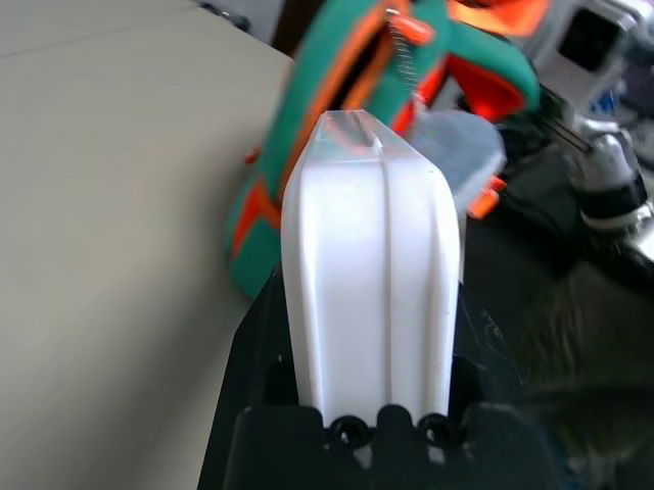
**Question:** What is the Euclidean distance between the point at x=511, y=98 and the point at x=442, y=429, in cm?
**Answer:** 27.7 cm

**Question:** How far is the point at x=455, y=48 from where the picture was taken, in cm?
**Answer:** 26.8 cm

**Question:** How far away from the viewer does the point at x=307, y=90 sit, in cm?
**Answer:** 26.6 cm

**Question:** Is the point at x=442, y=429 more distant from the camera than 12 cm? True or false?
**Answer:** False

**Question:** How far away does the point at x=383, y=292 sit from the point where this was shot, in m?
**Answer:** 0.071 m

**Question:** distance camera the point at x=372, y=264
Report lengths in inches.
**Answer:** 2.8 in

